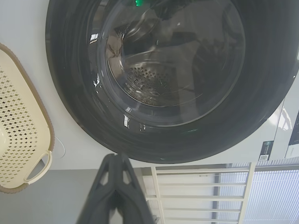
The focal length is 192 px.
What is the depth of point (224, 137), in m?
0.41
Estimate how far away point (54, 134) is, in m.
0.52
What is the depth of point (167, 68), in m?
0.41
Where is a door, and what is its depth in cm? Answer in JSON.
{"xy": [74, 86], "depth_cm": 40.1}
